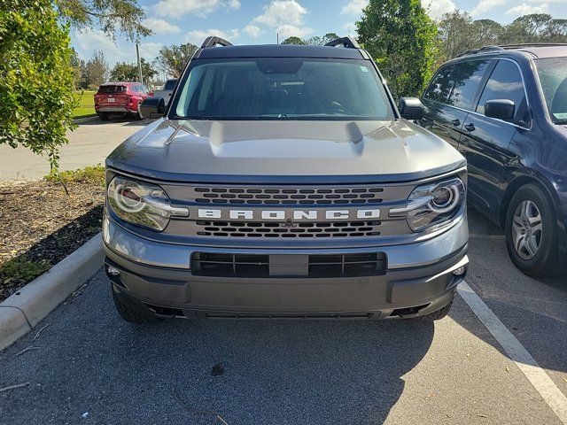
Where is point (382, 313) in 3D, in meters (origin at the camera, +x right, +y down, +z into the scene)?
(0.51, 0.52, 2.14)

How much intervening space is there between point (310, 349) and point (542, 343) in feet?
5.01

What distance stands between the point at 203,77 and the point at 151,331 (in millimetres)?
2066

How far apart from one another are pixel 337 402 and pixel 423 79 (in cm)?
1248

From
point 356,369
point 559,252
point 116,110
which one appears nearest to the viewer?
point 356,369

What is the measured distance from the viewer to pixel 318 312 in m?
2.07

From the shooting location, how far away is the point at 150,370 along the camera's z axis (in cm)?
243

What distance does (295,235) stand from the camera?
2.01 meters

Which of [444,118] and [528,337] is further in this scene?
[444,118]

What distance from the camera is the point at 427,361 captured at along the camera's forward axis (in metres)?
2.54

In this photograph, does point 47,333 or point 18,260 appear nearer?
point 47,333

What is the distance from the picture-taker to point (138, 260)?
6.73ft

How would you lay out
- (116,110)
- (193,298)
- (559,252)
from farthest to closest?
(116,110)
(559,252)
(193,298)

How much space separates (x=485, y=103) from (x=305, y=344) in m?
3.05

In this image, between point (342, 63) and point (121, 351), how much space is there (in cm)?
283

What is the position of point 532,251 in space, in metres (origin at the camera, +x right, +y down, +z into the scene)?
(2.14, 0.33, 3.59)

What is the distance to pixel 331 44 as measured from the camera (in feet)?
15.5

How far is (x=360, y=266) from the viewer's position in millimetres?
2059

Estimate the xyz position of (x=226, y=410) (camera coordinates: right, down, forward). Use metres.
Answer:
(-0.29, 1.02, 2.14)

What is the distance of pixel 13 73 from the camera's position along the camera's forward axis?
13.2ft

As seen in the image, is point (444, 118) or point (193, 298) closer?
point (193, 298)

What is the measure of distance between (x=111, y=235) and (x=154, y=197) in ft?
1.08

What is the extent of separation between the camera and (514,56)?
4.27 meters
